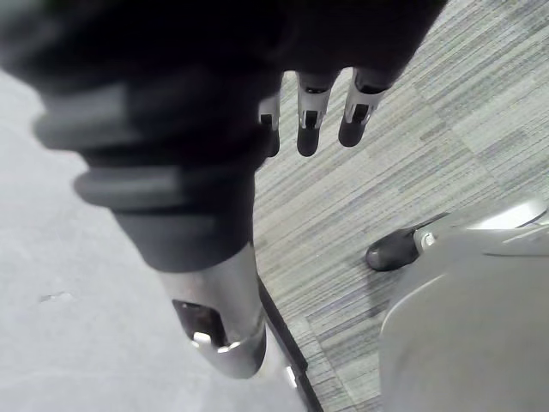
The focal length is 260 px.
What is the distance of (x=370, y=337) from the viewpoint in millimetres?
568

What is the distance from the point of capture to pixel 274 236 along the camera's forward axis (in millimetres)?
688

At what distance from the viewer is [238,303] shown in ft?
0.22

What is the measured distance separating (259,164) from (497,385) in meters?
0.13

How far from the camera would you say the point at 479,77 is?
54.4 cm

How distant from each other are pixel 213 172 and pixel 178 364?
44.8cm

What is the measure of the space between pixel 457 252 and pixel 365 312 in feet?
1.39

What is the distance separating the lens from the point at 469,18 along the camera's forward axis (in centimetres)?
56.7

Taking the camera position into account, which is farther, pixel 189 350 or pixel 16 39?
pixel 189 350

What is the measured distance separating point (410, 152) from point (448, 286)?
0.50 metres

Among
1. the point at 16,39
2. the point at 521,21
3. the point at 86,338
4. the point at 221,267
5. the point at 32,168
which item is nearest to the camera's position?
the point at 16,39

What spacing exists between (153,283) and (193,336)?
1.476ft

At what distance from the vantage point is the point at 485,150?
0.52 metres

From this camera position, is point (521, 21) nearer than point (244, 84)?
No

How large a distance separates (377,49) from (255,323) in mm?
84

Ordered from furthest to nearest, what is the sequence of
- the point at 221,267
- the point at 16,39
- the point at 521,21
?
the point at 521,21
the point at 221,267
the point at 16,39

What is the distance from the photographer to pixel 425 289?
16.9 cm

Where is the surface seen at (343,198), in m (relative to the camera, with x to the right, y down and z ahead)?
(0.183, -0.040, 0.623)

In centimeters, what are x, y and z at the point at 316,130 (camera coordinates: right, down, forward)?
(3.2, -5.6, 17.2)

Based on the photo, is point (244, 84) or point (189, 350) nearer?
point (244, 84)

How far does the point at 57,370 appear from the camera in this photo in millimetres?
277

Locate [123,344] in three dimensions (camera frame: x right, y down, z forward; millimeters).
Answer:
(-197, 177, 354)

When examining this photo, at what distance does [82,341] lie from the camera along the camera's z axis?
31.5 cm
